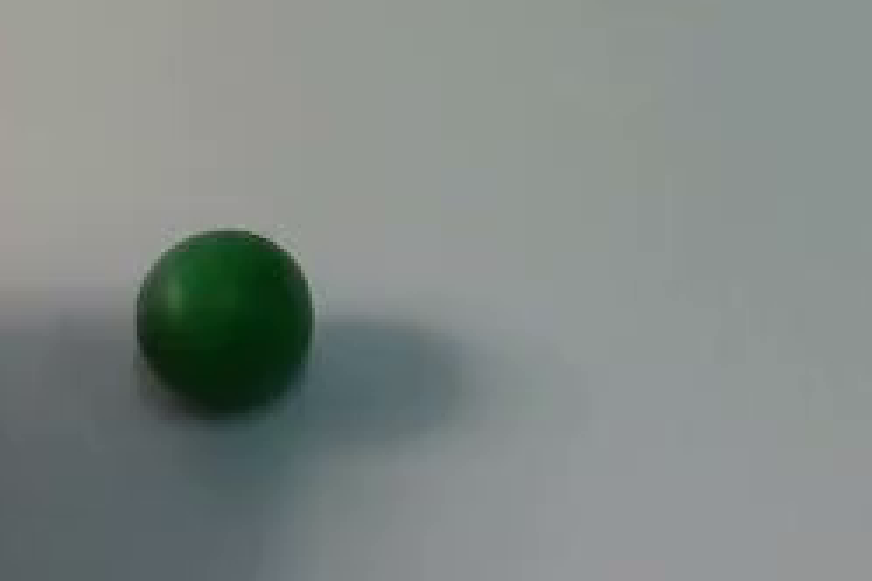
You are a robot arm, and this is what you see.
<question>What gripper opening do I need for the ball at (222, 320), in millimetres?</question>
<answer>44 mm</answer>
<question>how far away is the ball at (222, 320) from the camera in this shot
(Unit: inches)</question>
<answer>20.5 in</answer>
